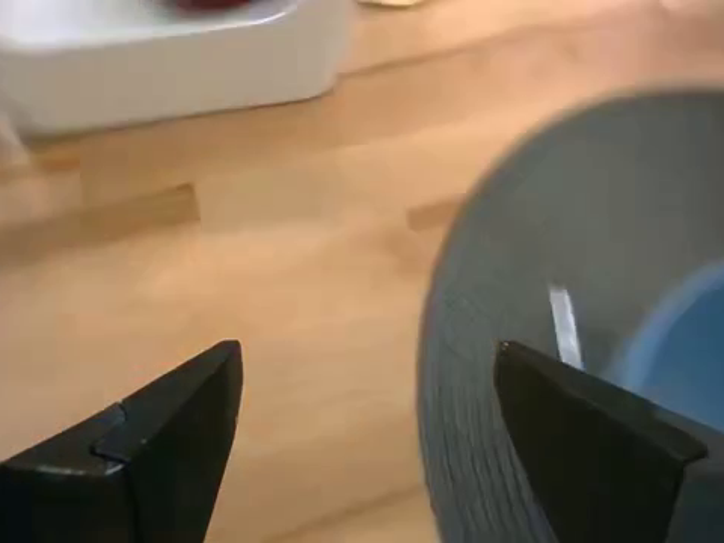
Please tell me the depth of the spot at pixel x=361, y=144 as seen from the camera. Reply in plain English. The depth is 0.255 m.
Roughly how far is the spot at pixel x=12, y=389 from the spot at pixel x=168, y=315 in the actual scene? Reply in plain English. About 0.067 m apart.
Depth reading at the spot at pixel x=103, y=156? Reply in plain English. The spot at pixel x=103, y=156 sits about 0.233 m away.
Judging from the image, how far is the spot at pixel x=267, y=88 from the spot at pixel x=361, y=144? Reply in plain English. roughly 0.055 m
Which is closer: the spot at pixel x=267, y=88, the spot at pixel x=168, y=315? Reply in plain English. Looks like the spot at pixel x=168, y=315.
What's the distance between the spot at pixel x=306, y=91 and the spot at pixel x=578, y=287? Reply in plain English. That's roughly 0.167 m.
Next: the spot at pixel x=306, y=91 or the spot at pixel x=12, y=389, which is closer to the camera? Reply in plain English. The closer one is the spot at pixel x=12, y=389.
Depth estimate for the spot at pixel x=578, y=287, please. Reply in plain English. 0.235 m.
